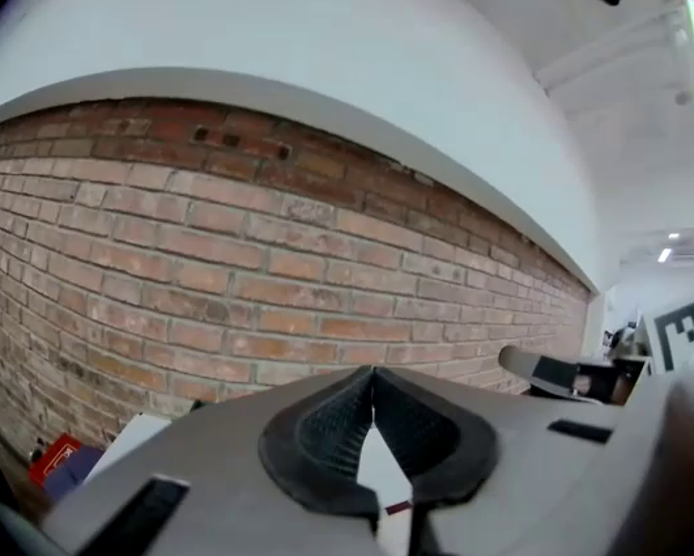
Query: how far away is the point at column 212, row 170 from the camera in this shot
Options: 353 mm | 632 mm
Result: 353 mm
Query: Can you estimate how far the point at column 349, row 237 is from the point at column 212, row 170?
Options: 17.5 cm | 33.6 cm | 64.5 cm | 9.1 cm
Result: 33.6 cm
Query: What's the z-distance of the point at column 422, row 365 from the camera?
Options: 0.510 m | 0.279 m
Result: 0.510 m
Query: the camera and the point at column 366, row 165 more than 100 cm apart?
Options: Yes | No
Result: No
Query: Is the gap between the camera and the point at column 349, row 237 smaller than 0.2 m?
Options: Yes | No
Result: No
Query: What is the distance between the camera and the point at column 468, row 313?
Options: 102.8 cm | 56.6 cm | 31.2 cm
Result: 56.6 cm
